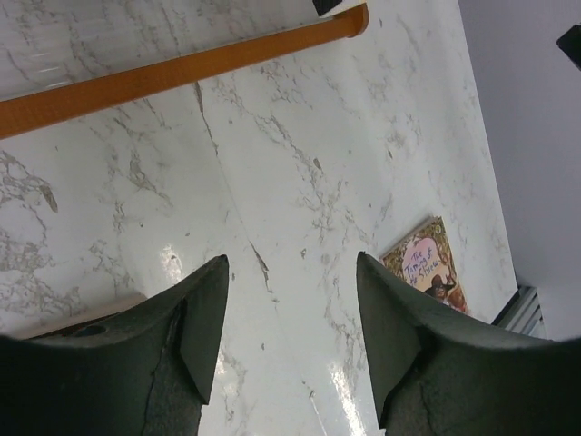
is point 152,84 closer than 20 in to the camera yes
How do point 122,292 and point 497,227 compare, which is closer to the camera? point 122,292
For this image, is point 6,73 less than 17 in away from the camera? yes
Measured from the camera, is point 105,186 farther than point 237,14? no
i need the depth for point 179,213 approximately 12.0 in
Please estimate how far point 179,213 lies from point 152,84. approximately 4.1 in
